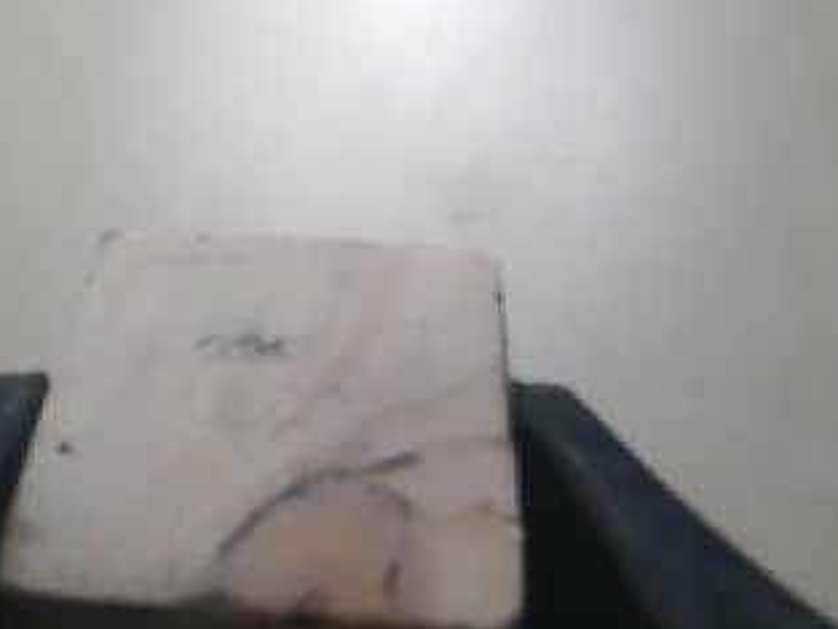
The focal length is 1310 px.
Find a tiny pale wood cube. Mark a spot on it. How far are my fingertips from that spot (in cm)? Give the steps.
Where the fingertips would meet: at (288, 476), depth: about 12.0 cm
Tiny pale wood cube: at (261, 560), depth: about 9.7 cm
Ahead = object depth - fingertip depth = 9.7 - 12.0 = -2.3 cm
Right of the fingertips: about -0.2 cm
Down from the fingertips: about 0.0 cm
Distance = sqrt(ahead^2 + right^2 + down^2) = sqrt((-2.3)^2 + (-0.2)^2 + 0.0^2) = 2.3 cm
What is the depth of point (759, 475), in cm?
37.7
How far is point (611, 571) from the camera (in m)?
0.086
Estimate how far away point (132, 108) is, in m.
0.523
